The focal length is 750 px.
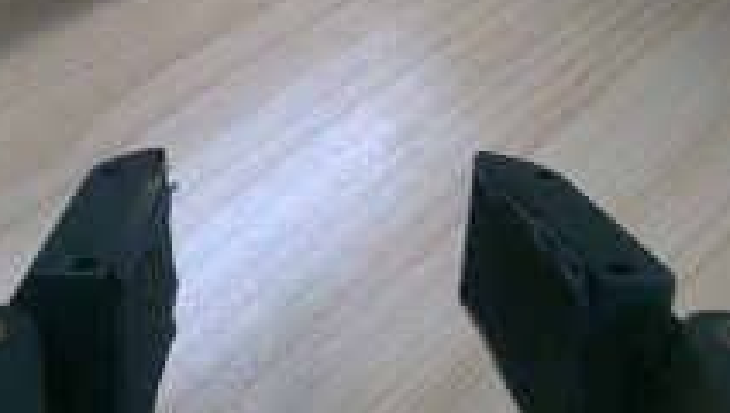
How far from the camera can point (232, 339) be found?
15.4 centimetres

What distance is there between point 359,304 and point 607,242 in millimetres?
86

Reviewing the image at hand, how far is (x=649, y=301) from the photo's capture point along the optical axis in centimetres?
8.0

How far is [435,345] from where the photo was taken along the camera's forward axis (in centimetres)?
16.6

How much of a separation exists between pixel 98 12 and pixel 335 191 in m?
0.076

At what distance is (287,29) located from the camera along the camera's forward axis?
0.198 meters

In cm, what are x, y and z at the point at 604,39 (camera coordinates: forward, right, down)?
(22.7, 6.8, -4.8)

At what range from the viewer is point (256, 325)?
0.157 m

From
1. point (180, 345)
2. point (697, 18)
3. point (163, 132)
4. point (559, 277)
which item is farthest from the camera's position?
point (697, 18)

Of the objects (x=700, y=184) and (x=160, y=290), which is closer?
(x=160, y=290)

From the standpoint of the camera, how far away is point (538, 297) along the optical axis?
0.297 ft

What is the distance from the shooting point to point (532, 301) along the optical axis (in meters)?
0.092

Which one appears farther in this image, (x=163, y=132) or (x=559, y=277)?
(x=163, y=132)

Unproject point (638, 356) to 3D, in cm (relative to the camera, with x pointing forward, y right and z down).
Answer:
(8.2, 2.8, 1.6)

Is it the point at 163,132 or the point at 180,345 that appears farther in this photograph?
the point at 163,132

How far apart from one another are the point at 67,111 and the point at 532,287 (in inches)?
4.80

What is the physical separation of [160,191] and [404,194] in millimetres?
91

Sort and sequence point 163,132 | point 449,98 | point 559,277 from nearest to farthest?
point 559,277
point 163,132
point 449,98

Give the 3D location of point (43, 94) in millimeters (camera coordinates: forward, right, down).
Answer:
(169, -76, -27)

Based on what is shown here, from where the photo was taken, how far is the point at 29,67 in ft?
0.563

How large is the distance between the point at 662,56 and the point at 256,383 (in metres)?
0.156

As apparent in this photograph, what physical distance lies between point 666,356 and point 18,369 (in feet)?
0.211

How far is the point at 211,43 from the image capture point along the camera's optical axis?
0.621 feet
